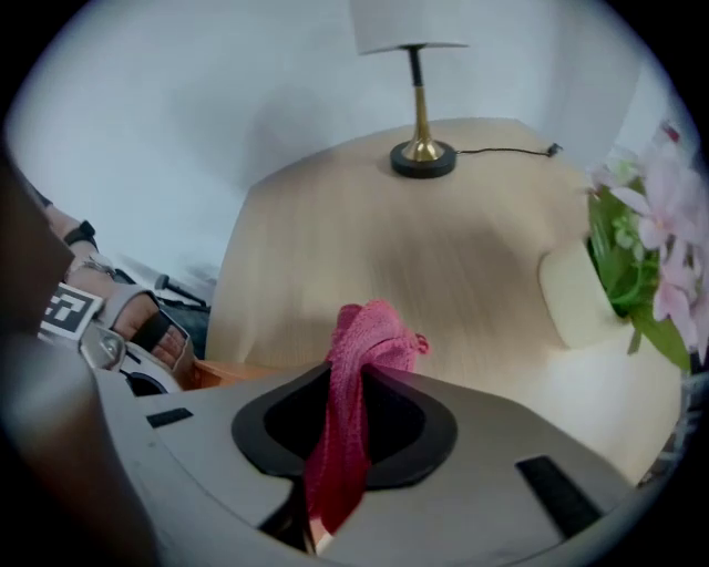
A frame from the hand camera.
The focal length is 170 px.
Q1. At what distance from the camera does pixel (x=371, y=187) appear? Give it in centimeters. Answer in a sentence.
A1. From the viewpoint of this photo, pixel (x=371, y=187) is 28.6 cm away.

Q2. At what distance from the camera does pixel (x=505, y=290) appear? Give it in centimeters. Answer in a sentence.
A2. From the viewpoint of this photo, pixel (x=505, y=290) is 15.4 cm away.

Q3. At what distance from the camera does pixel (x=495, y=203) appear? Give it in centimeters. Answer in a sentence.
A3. From the viewpoint of this photo, pixel (x=495, y=203) is 19.9 cm away.

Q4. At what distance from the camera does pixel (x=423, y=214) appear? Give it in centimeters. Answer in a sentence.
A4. From the viewpoint of this photo, pixel (x=423, y=214) is 22.9 cm away.

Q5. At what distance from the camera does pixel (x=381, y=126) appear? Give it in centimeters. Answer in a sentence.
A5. From the viewpoint of this photo, pixel (x=381, y=126) is 38.3 cm away.

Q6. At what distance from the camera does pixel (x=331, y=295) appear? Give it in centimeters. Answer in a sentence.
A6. From the viewpoint of this photo, pixel (x=331, y=295) is 22.2 cm away.

